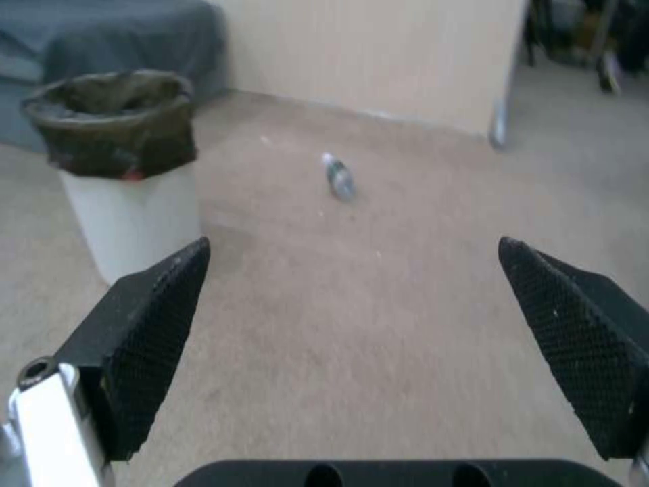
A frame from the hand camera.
(1) For this image, determine the depth of point (400, 279). No need to be exact.
Solution: approximately 0.68 m
(2) Depth check: is point (477, 61) in front of point (68, 28) from the camera's point of view?
Solution: nope
(3) Give the 3D distance separating point (68, 28) and point (477, 61). No need to be exact.
Solution: approximately 1.38 m
(4) From where this photo was taken, how far away is point (1, 242)? No need to be exact.
Solution: approximately 0.72 m
(5) Tell me the distance from the viewpoint to point (435, 126). No need to be exact.
Solution: approximately 1.43 m
(6) Estimate how far from the lens point (466, 225) is. No need to be exact.
Solution: approximately 0.85 m
(7) distance from camera to point (172, 201)? No need to be exact.
Solution: approximately 0.59 m
(8) distance point (1, 242) and point (435, 126)
No need to be exact.
Solution: approximately 1.44 m
